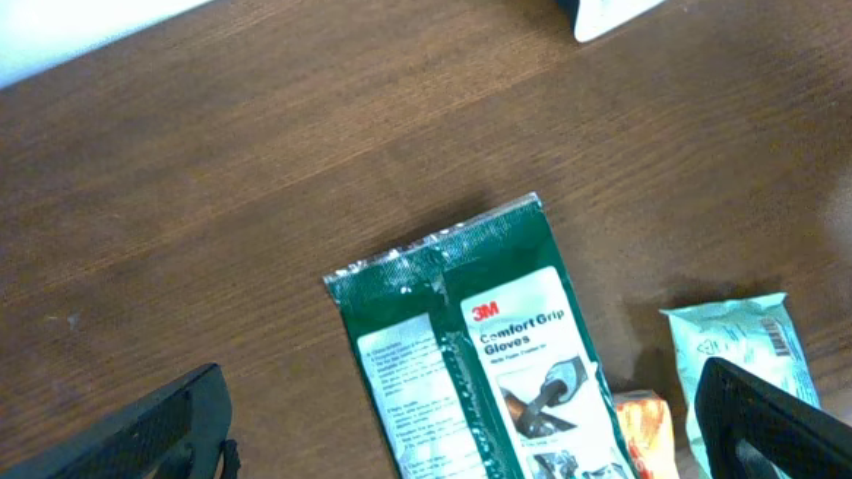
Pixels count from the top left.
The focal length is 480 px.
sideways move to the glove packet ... right by 20 millimeters
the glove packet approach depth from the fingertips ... 142 millimeters
